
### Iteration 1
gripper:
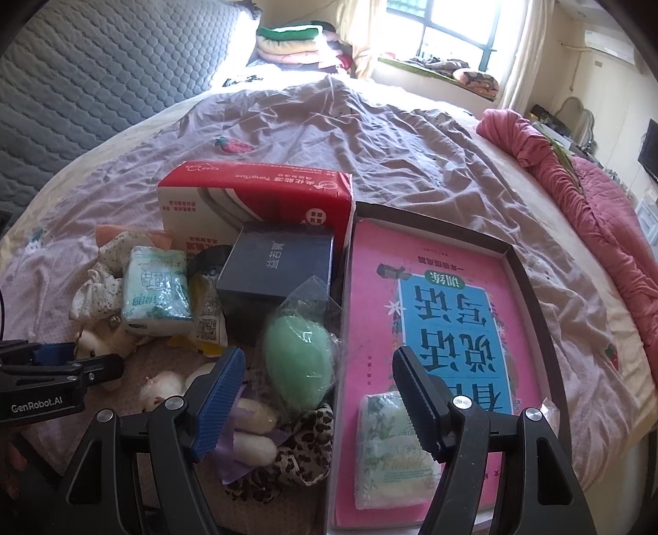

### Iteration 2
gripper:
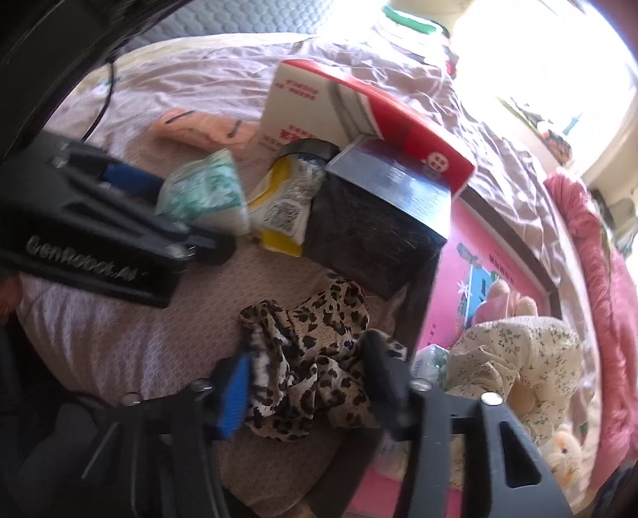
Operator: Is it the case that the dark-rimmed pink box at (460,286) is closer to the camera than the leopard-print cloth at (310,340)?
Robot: no
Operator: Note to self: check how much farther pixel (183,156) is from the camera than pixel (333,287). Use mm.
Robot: 40
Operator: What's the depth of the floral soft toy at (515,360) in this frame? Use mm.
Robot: 80
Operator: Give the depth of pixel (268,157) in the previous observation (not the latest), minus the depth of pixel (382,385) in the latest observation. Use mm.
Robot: 320
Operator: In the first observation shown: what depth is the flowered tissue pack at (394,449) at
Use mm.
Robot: 124
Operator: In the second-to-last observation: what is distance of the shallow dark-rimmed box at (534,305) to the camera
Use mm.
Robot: 230
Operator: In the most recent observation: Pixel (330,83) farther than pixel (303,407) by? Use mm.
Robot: 63
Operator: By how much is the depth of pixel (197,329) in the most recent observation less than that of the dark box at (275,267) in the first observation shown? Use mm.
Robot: 56
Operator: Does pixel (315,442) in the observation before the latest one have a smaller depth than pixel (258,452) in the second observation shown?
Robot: no
